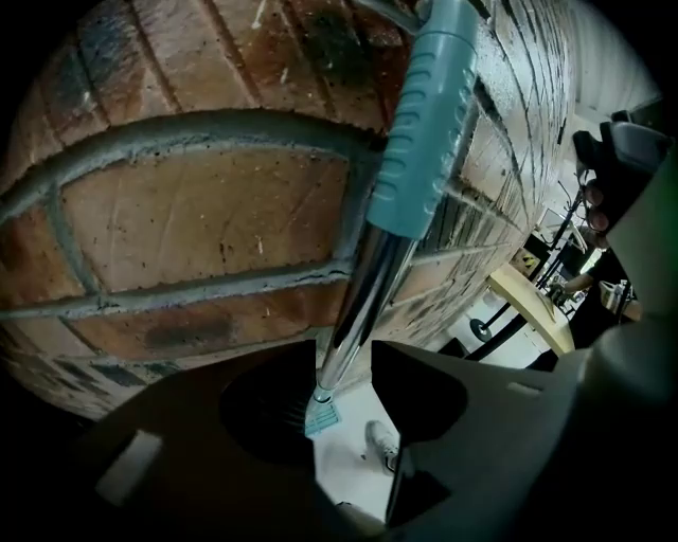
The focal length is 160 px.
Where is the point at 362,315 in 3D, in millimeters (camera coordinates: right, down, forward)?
(11, 25, 77)

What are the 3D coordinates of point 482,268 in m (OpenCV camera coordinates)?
(0.371, 0.005, 0.338)

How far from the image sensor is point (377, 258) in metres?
0.063

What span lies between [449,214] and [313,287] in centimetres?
11.1

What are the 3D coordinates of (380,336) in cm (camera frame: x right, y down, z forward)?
(6.0, 10.4, 22.4)

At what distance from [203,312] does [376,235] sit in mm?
87

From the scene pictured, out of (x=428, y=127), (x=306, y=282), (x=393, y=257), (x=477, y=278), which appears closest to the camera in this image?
(x=428, y=127)

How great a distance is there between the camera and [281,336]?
0.103 meters

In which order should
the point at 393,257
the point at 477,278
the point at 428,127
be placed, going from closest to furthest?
the point at 428,127 → the point at 393,257 → the point at 477,278

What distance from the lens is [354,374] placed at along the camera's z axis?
39.6 centimetres

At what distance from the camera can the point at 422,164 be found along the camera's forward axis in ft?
0.131

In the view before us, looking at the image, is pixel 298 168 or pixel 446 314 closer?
pixel 298 168

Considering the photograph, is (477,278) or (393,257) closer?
(393,257)

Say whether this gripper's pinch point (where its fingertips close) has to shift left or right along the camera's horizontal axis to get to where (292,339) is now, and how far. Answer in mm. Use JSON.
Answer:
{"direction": "left", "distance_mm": 45}

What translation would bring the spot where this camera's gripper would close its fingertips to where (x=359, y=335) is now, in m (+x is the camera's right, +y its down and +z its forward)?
(0.002, -0.015, -0.026)

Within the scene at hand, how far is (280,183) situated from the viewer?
1.85 inches

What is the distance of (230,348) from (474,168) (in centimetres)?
21.1

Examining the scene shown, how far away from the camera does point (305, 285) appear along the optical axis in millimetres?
83

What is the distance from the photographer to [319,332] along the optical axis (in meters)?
0.125

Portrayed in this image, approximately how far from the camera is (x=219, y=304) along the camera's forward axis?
0.210ft

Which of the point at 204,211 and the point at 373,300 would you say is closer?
the point at 204,211

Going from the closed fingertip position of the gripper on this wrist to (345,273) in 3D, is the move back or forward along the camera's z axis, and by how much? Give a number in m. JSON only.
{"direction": "back", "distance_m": 0.018}

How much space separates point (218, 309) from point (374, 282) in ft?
0.246

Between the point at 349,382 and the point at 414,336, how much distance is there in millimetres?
286

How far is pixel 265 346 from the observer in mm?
104

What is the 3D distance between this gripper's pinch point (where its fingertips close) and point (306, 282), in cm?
5.9
